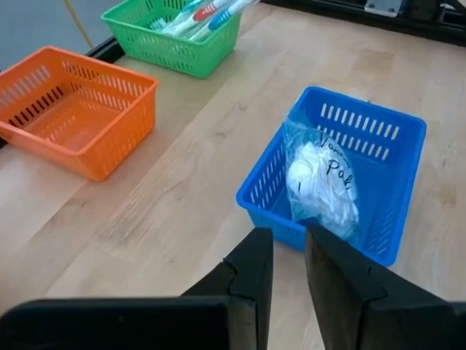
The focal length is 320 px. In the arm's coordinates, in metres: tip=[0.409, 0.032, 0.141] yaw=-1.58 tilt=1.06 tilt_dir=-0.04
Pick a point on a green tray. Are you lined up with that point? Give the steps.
Green tray: pixel (189, 57)
Where the gripper would land if lowered straight down: (263, 339)
Gap right in the picture ≈ -0.086 m
Gap up in the picture ≈ 0.297 m
Picture right, in the arm's axes = (cos(yaw), sin(yaw)) = (cos(-1.58), sin(-1.58)) = (-0.009, -1.000)
Picture up, in the arm's axes = (-sin(yaw), cos(yaw)) = (1.000, -0.009)
Move = gap right × picture right + gap up × picture up = -0.086 × (-0.009, -1.000) + 0.297 × (1.000, -0.009) = (0.298, 0.083) m
New position = tip + move = (0.409, 0.032) + (0.298, 0.083) = (0.707, 0.115) m
Distance to move = √(0.298² + 0.083²) = 0.309 m
Lined up (within 0.02 m)? 0.309 ≥ 0.02, so no
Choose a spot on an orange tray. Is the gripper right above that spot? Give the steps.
Orange tray: pixel (66, 105)
Where the gripper would land if lowered straight down: (263, 339)
Gap right in the picture ≈ -0.224 m
Gap up in the picture ≈ 0.242 m
Picture right, in the arm's axes = (cos(yaw), sin(yaw)) = (cos(-1.58), sin(-1.58)) = (-0.009, -1.000)
Picture up, in the arm's axes = (-sin(yaw), cos(yaw)) = (1.000, -0.009)
Move = gap right × picture right + gap up × picture up = -0.224 × (-0.009, -1.000) + 0.242 × (1.000, -0.009) = (0.244, 0.222) m
New position = tip + move = (0.409, 0.032) + (0.244, 0.222) = (0.653, 0.254) m
Distance to move = √(0.244² + 0.222²) = 0.330 m
Lined up (within 0.02 m)? 0.330 ≥ 0.02, so no
